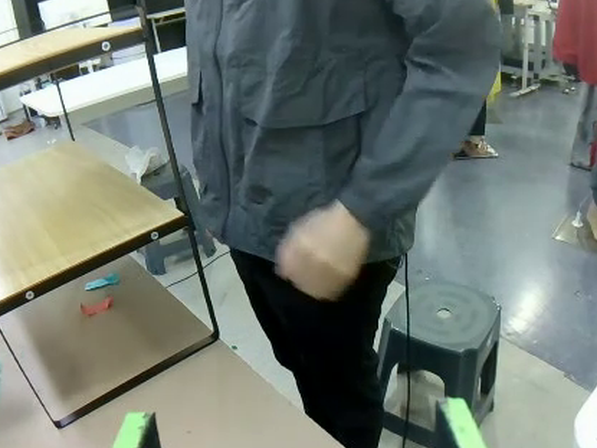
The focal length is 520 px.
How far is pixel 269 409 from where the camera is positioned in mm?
476

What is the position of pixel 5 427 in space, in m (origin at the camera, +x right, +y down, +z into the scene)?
(-0.319, 0.215, 0.468)

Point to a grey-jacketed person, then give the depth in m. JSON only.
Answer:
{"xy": [333, 68], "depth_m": 0.601}

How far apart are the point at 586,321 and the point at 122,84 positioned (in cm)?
196.4

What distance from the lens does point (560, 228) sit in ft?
7.44

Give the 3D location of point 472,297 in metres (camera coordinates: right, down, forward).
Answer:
(0.470, 0.191, 1.333)

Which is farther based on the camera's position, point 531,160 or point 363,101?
point 531,160

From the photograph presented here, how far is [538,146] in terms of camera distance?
318.0 cm

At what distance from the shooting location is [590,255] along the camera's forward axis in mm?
2042

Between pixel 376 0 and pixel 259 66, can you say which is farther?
pixel 259 66

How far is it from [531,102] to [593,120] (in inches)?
67.75

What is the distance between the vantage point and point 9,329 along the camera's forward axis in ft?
2.02

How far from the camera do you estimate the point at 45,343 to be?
588mm

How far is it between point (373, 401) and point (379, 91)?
1.943 ft

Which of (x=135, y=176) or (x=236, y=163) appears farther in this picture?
(x=135, y=176)

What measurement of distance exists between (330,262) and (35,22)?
247.88 inches

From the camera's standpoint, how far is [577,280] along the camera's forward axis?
1905mm

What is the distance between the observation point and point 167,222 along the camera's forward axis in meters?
0.48
